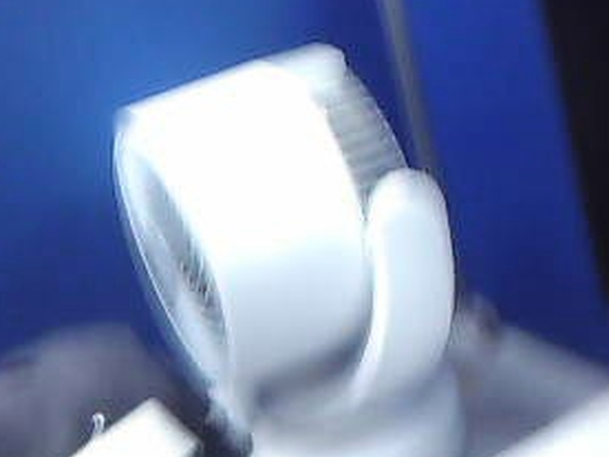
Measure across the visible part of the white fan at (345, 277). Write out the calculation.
Actual span ≈ 17.9 cm
Opposite edges: (178, 341), (449, 239)
Span in the image = √((449 − 178)² + (341 − 239)²) = 290 px
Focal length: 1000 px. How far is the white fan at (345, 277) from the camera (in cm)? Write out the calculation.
Depth = focal length × actual span ÷ span in the image = 1000 × 17.9 ÷ 290 = 61.7 cm
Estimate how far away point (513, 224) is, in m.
0.754
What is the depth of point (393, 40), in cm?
81.0
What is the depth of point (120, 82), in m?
0.726
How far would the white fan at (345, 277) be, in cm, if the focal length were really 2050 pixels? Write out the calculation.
Depth = focal length × actual span ÷ span in the image = 2050 × 17.9 ÷ 290 = 126.5 cm
